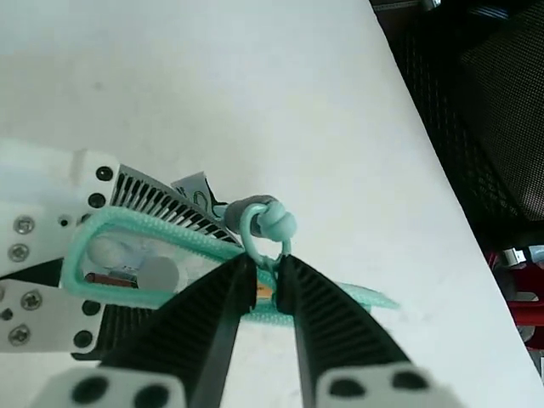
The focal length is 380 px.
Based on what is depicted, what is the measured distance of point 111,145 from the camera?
0.306m

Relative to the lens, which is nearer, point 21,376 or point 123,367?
point 123,367

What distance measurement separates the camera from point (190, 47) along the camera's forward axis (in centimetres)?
34.3

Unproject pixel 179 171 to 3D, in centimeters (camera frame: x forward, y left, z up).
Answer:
(32.4, 8.6, 2.8)

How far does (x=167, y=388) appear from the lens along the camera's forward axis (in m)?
0.072

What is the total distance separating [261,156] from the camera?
1.171ft

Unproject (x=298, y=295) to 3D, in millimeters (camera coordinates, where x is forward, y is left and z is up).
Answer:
(110, -5, -26)

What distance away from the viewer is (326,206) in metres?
0.379

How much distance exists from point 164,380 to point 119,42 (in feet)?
1.038

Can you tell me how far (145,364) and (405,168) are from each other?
1.278ft

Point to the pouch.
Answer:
(115, 255)

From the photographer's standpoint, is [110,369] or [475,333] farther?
[475,333]

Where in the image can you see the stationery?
(157, 274)

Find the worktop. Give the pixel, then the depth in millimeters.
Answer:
[212,84], 347 millimeters

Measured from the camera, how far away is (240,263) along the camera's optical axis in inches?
4.89

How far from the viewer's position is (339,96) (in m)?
0.401

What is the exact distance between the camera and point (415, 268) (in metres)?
0.413

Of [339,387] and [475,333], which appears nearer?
[339,387]

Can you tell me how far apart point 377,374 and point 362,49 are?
404mm

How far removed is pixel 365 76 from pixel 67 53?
0.932 feet
